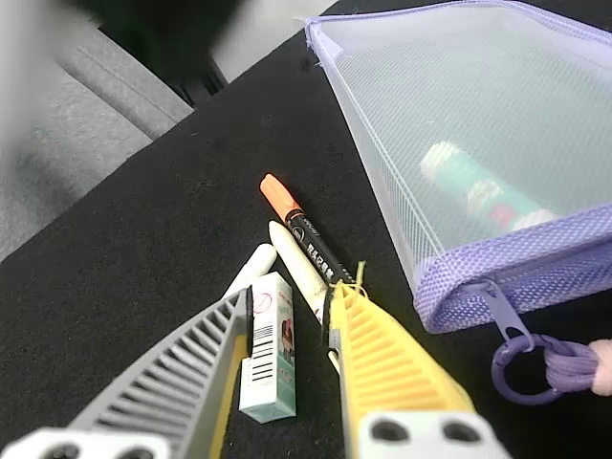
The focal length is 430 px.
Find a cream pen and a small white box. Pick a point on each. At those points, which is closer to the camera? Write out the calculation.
Cream pen: at (294, 260), depth: about 20.7 cm
Small white box: at (267, 363), depth: about 16.9 cm
Comparison: 16.9 < 20.7
Answer: small white box
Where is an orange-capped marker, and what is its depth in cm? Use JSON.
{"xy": [306, 235], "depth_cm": 20.9}
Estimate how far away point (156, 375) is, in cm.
9.2
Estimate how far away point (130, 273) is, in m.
0.28
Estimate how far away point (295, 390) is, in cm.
17.3
